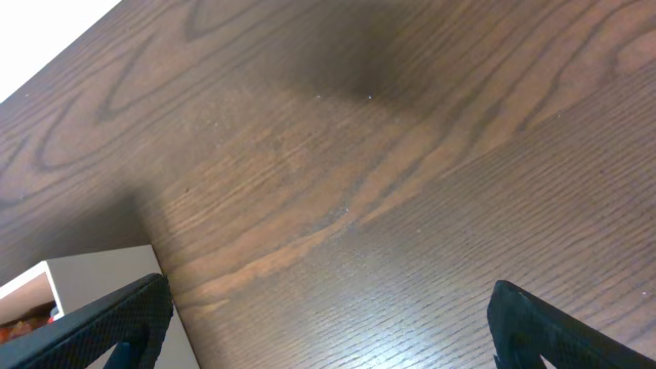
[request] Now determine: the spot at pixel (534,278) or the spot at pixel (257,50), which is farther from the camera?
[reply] The spot at pixel (257,50)
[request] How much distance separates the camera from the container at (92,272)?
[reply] 26.3 centimeters
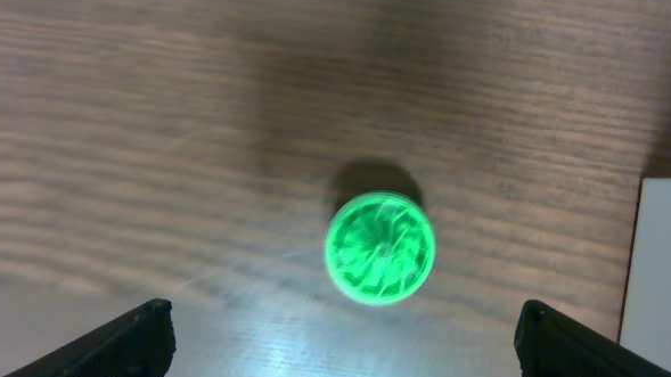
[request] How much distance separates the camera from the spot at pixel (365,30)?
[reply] 19.3 centimeters
